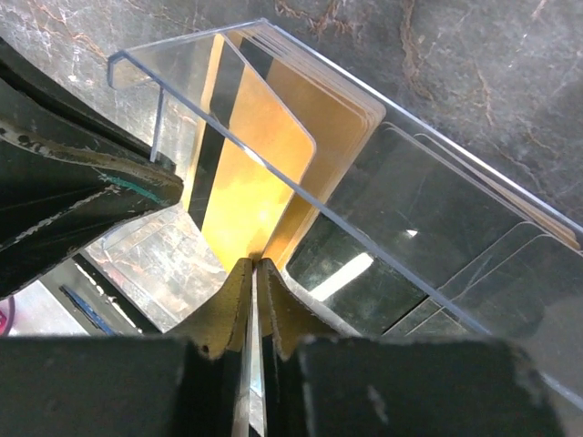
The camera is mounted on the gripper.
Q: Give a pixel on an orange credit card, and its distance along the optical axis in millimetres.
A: [257, 182], 147 mm
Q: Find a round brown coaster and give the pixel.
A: I can't find the round brown coaster in this picture.
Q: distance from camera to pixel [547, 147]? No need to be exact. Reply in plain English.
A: It's about 114 mm away.
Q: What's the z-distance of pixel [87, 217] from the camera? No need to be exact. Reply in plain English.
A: It's about 129 mm away.
